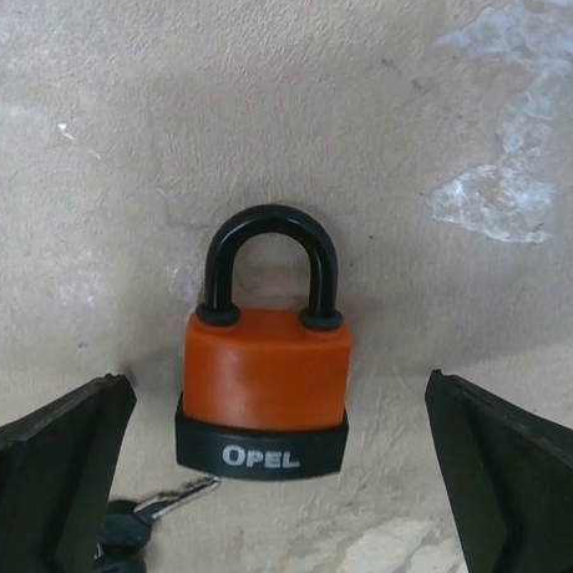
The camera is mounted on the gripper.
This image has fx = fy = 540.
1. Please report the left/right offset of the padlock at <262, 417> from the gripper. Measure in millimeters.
left 4
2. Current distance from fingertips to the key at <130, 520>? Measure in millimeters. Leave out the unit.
80
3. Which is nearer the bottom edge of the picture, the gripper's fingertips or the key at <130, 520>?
the key at <130, 520>
